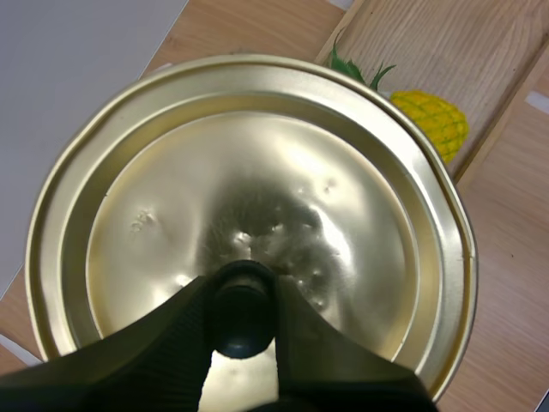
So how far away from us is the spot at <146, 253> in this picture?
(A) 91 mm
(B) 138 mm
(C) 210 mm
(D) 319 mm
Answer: (B)
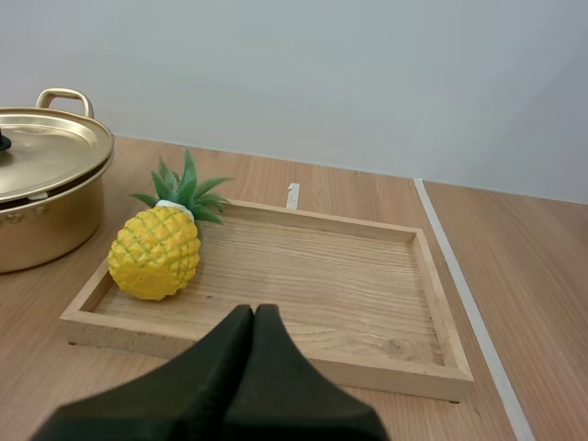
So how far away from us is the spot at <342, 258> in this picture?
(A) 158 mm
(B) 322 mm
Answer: (B)
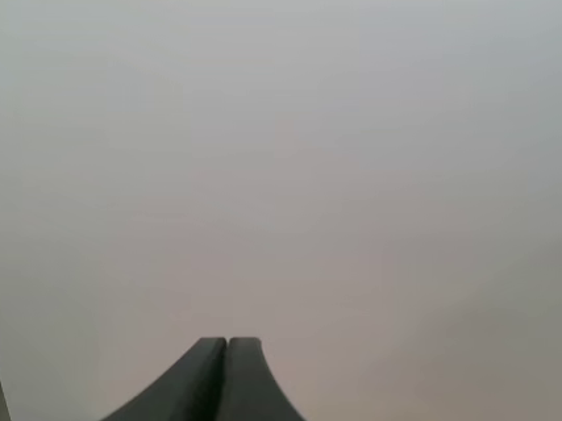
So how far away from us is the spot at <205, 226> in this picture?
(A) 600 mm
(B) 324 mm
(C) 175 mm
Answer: (A)
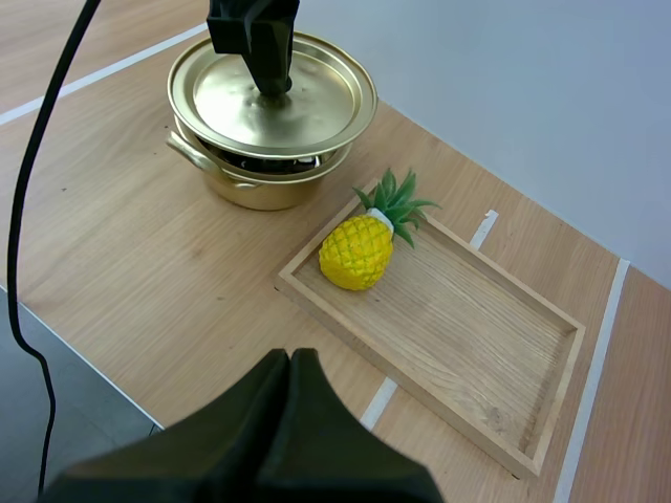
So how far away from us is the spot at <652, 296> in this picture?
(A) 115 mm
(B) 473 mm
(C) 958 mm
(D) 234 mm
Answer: (B)
